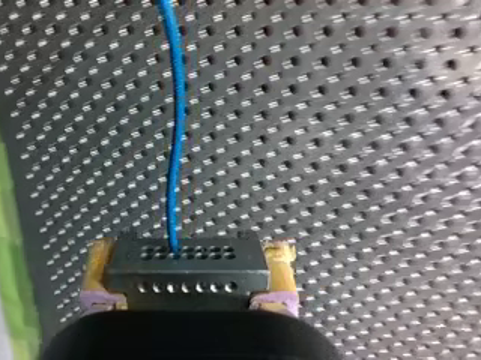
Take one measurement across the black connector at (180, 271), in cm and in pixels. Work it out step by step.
Physical size ~ 4.1 cm
Edge pixels: (104, 271), (268, 271)
Size in the image = 268 - 104 = 164 px
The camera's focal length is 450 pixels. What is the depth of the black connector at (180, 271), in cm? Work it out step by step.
Distance from the camera = focal length * physical size / size in the image = 450 * 4.1 / 164 = 11.2 cm
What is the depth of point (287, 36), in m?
0.311
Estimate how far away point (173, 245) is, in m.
0.119
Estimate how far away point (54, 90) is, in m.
0.374
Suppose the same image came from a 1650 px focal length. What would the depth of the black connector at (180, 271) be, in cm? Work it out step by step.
Distance from the camera = focal length * physical size / size in the image = 1650 * 4.1 / 164 = 41.2 cm
